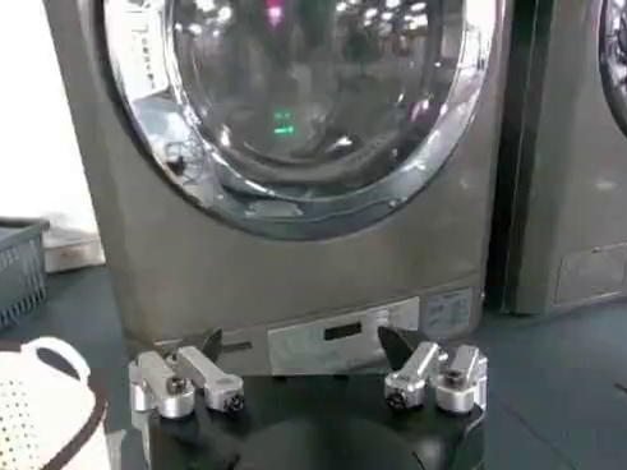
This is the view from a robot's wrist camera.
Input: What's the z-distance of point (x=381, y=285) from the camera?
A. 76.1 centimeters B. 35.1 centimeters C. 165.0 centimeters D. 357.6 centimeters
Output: A.
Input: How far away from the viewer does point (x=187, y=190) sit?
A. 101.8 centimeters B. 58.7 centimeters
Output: B.
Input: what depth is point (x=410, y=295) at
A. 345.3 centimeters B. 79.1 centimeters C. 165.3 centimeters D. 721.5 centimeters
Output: B.
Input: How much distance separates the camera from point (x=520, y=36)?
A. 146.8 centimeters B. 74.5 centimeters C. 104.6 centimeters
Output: B.
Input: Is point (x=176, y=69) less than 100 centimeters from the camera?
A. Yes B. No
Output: A.
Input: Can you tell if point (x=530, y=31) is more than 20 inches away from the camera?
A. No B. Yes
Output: B.
